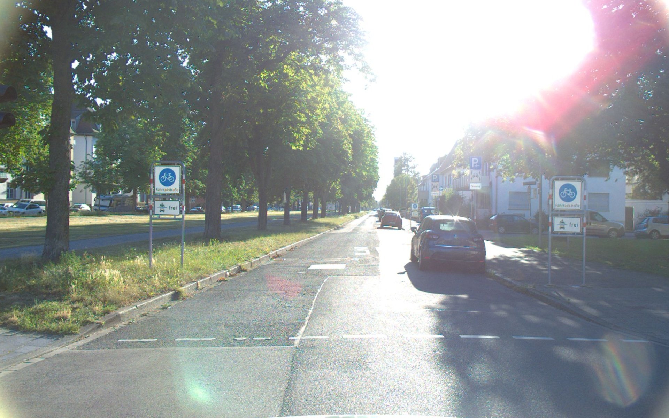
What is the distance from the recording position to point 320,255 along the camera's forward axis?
21.9m

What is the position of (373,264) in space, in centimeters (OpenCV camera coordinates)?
(102, 174, 1737)

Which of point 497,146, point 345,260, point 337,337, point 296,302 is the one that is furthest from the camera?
point 497,146

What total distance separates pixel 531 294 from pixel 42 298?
29.2ft

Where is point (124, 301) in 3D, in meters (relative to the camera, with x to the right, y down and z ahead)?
(-3.29, 1.39, 8.57)

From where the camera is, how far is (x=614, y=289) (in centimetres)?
1191

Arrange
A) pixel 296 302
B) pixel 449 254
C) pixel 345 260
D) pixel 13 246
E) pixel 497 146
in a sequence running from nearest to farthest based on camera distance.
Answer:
pixel 296 302 < pixel 449 254 < pixel 345 260 < pixel 13 246 < pixel 497 146

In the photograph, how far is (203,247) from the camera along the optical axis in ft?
69.3

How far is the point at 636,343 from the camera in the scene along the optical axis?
7.26 m

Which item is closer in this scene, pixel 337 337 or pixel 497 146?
pixel 337 337

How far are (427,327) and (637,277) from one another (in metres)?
8.49

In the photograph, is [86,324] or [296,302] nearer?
[86,324]

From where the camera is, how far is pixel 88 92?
1397 centimetres

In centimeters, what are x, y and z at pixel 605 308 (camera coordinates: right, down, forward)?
(453, 167, 961)

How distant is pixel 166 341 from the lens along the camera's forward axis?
7.16 m

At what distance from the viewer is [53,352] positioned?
6.54 metres

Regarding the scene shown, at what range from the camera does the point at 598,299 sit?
10.6m

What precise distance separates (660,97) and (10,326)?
62.3 ft

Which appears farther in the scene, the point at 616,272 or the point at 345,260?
the point at 345,260

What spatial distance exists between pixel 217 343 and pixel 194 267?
6.45 metres

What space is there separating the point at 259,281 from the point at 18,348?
23.4 ft

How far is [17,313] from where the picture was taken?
7.99 metres

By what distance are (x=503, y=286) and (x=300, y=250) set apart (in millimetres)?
13221
